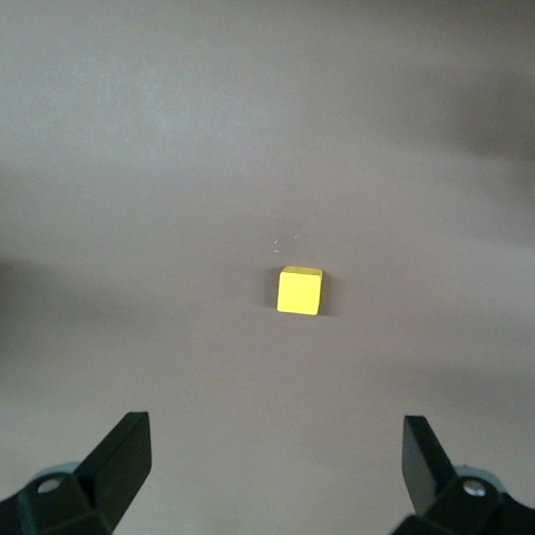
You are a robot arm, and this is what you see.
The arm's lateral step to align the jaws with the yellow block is 0.005 meters to the right.
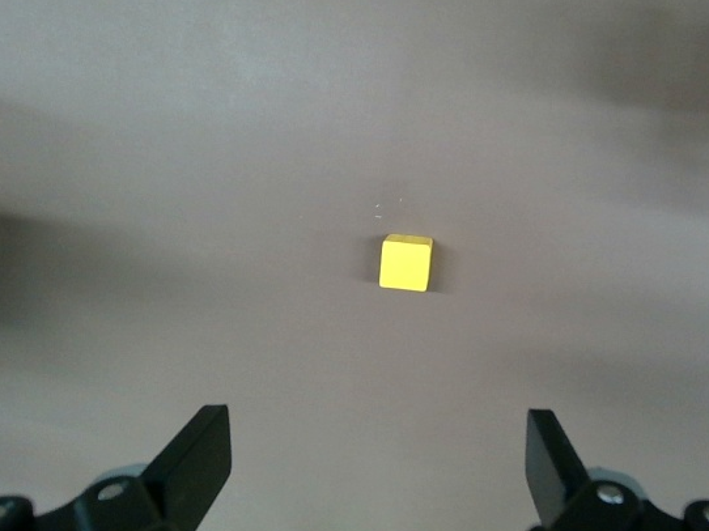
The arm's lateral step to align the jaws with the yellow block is 0.003 meters to the right.
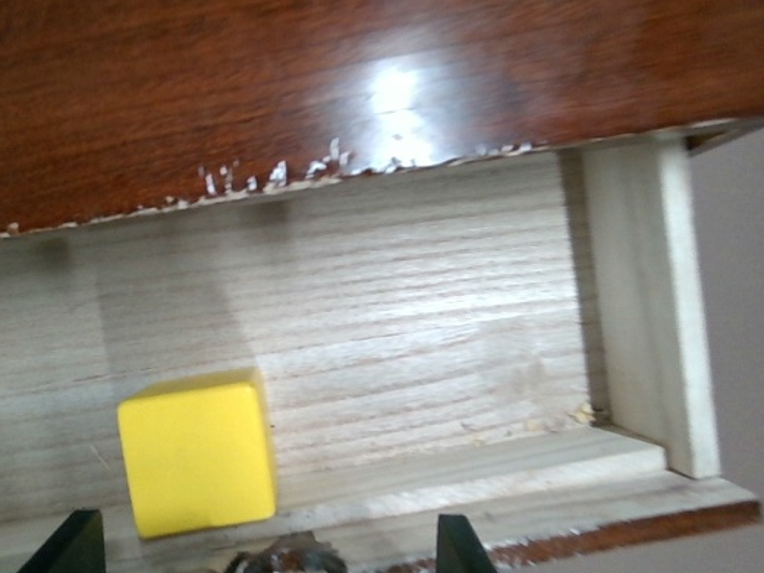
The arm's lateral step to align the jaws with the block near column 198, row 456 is 0.028 meters to the left.
